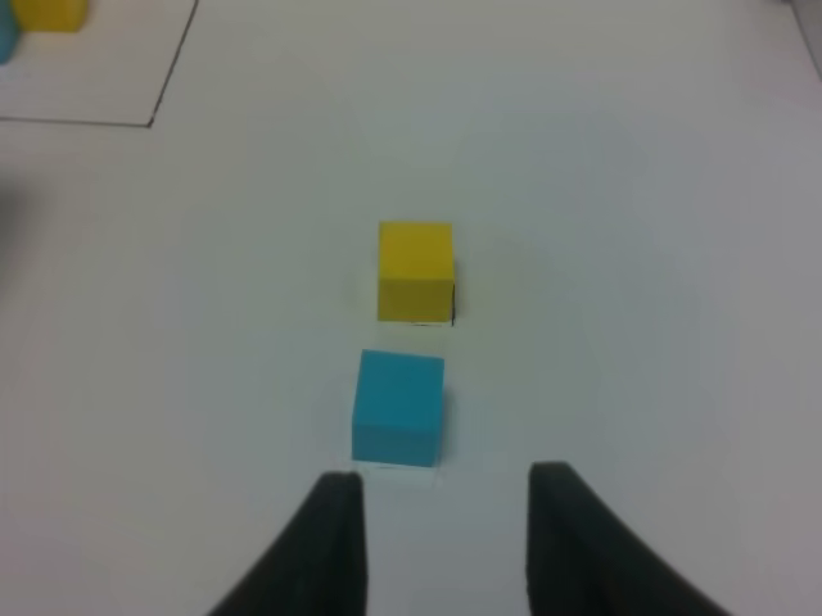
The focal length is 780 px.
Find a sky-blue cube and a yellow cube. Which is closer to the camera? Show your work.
Sky-blue cube: at (400, 407), depth ~ 36.5 cm
Yellow cube: at (414, 272), depth ~ 41.3 cm
Depths: 36.5 < 41.3
Closer to the camera: sky-blue cube
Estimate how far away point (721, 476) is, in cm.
39.5
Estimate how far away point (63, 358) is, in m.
0.405
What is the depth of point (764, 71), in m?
0.616
